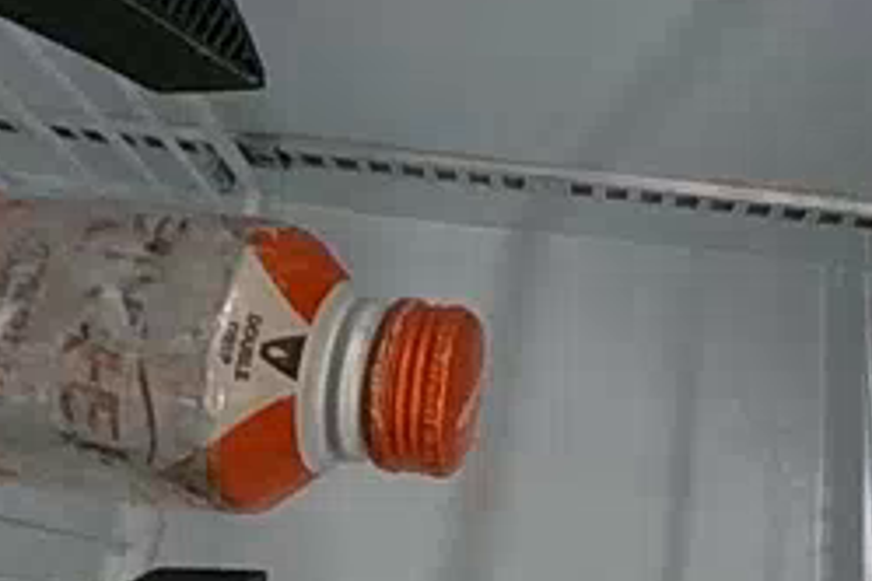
> Please determine how far apart the orange cap at (425, 376) and the orange-capped plastic bottle at (162, 362) are. Answer in centimeters. Answer in JSON.
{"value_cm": 4.9}
> The orange cap at (425, 376) is how far from the camera in centimeters? Answer in JSON.
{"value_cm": 15.1}
> What would the orange cap at (425, 376) measure tip to tip in centimeters? Answer in JSON.
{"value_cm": 3.4}
